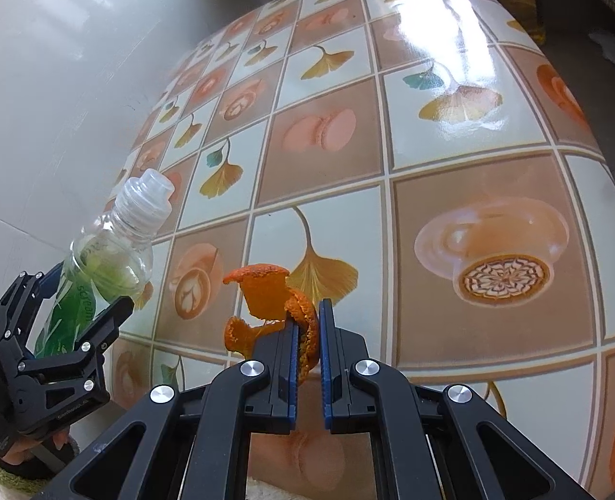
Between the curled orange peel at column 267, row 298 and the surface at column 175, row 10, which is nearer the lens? The curled orange peel at column 267, row 298.
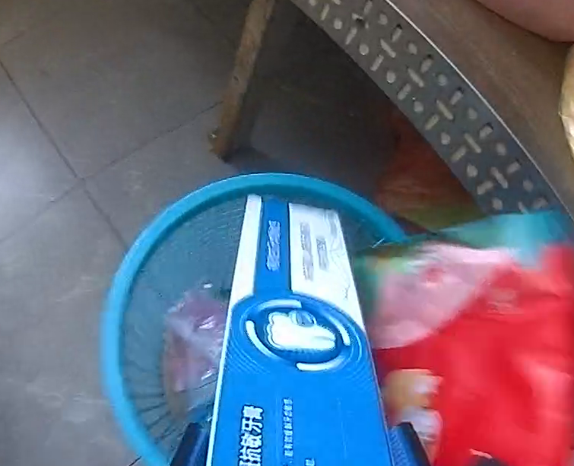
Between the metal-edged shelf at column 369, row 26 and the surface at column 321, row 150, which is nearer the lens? The metal-edged shelf at column 369, row 26.
